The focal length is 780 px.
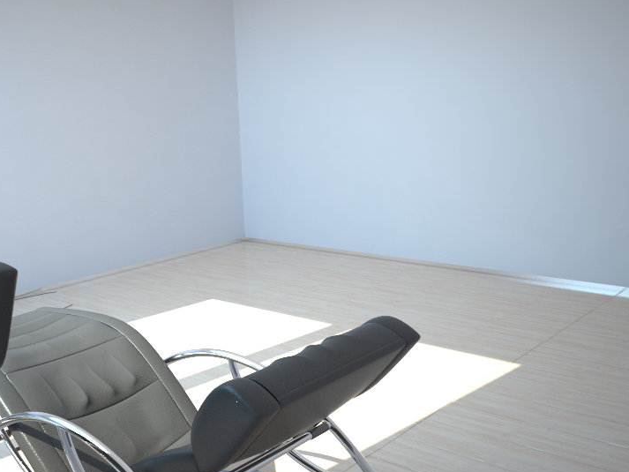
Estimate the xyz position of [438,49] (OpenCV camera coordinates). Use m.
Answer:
(1.05, -1.59, 6.78)

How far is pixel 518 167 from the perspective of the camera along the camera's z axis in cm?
651

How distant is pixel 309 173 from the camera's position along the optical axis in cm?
790

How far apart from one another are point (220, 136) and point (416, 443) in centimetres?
512

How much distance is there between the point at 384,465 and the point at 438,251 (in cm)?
381

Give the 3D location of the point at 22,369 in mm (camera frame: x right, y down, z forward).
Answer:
(-1106, 505, 2898)

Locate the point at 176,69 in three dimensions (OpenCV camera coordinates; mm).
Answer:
(-1353, -1640, 7623)

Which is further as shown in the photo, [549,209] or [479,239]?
[479,239]

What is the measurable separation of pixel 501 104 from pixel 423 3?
1.13 m

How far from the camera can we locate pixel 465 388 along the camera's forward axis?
4.34m

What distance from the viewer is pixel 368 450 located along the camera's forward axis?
143 inches

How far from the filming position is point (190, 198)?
793 centimetres

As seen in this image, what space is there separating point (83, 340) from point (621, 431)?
8.27ft

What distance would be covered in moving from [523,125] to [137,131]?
347 centimetres

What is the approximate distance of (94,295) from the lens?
6.48m

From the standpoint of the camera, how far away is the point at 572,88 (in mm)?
6136

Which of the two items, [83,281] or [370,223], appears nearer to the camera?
[83,281]

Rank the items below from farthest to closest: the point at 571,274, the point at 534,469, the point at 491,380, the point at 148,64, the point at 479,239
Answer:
the point at 148,64
the point at 479,239
the point at 571,274
the point at 491,380
the point at 534,469

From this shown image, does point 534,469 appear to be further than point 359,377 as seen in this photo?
Yes

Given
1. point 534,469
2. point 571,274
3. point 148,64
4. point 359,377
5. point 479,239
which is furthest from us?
point 148,64

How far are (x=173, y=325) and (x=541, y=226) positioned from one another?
3.07 m

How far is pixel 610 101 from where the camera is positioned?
5979mm

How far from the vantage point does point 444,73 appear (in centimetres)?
678
